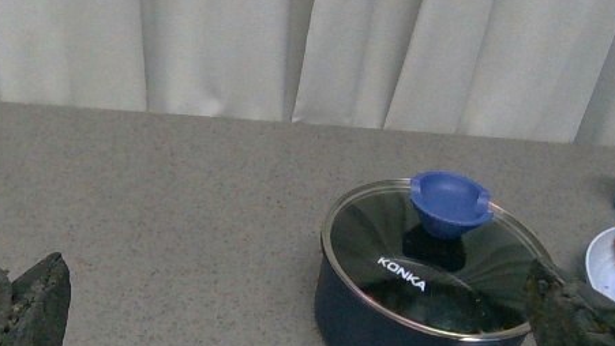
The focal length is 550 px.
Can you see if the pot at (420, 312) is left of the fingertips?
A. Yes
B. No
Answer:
B
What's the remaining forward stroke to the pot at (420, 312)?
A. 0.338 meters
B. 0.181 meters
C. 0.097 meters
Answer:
B
